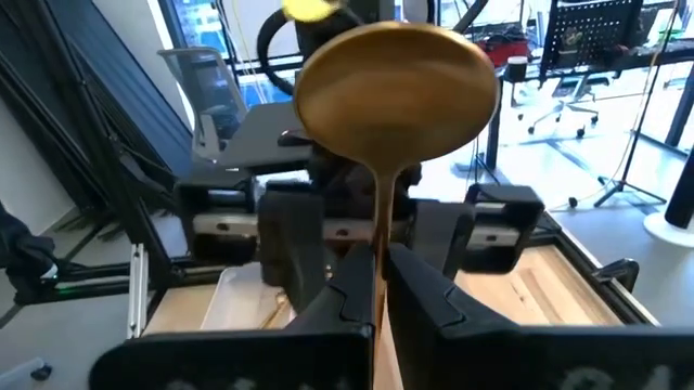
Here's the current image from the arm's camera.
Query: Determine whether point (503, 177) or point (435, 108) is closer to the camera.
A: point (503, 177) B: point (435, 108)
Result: B: point (435, 108)
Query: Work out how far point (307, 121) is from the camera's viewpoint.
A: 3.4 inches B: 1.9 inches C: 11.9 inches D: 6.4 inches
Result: A: 3.4 inches
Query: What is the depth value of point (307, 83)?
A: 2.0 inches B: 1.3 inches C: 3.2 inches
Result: C: 3.2 inches
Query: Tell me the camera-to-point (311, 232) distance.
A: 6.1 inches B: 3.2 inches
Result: A: 6.1 inches
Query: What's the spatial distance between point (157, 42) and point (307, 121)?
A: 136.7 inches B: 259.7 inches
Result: A: 136.7 inches
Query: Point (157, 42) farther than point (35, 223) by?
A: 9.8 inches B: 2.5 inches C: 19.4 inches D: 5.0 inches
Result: C: 19.4 inches
